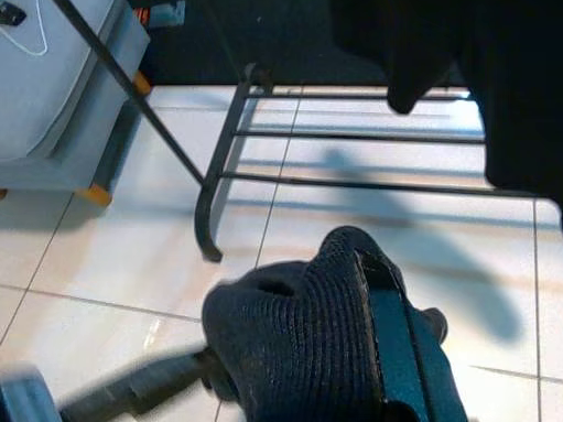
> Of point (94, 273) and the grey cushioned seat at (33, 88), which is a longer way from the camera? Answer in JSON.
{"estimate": "point (94, 273)"}
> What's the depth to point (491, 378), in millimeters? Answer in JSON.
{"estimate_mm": 756}
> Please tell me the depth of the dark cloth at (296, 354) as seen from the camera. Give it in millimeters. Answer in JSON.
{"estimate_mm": 72}
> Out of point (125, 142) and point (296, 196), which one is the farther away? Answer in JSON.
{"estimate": "point (125, 142)"}
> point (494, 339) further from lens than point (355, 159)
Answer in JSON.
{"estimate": false}
